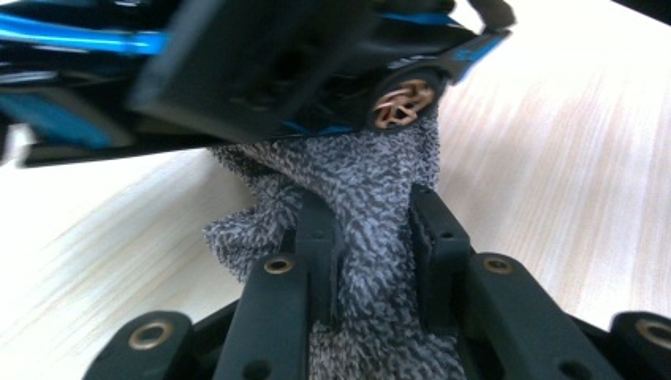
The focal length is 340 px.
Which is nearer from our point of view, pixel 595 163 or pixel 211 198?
pixel 211 198

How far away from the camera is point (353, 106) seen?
0.278ft

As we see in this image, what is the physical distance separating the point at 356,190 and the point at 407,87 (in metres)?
0.030

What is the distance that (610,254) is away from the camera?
165 millimetres

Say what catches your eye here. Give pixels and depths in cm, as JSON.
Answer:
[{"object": "bronze wheel", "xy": [404, 103], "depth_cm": 8.9}, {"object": "grey speckled cloth", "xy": [356, 181], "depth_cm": 7.6}]

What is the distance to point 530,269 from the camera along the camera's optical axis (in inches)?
6.07

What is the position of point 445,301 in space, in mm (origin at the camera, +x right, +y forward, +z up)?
(21, 67, -22)

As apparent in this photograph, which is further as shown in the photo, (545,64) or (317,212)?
(545,64)

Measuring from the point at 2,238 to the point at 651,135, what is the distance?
0.343 m

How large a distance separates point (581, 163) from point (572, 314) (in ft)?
0.305

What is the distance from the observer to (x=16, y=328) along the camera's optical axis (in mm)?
114

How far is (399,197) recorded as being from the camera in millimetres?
78

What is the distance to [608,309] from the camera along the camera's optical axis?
0.492 ft

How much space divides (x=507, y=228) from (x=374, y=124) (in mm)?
115

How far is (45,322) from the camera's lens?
116mm

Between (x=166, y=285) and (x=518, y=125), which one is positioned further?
(x=518, y=125)

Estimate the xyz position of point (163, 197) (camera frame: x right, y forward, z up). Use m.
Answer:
(-0.074, 0.146, -0.003)

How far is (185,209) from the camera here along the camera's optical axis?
0.145 m
